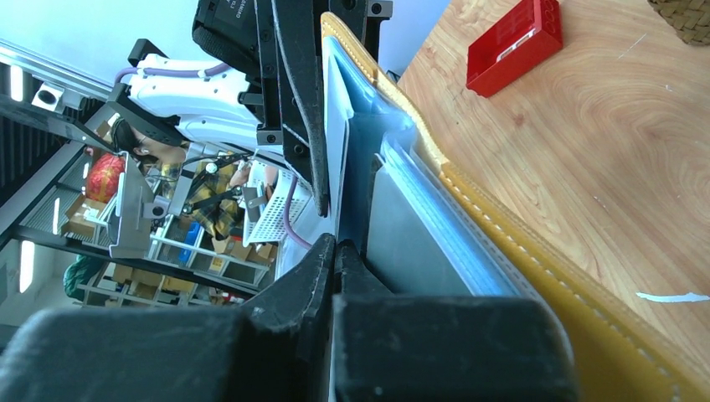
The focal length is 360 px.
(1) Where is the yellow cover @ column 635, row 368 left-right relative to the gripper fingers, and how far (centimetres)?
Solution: right 4.8
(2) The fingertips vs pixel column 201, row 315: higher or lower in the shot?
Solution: higher
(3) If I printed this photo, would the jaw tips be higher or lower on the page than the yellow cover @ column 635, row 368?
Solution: higher
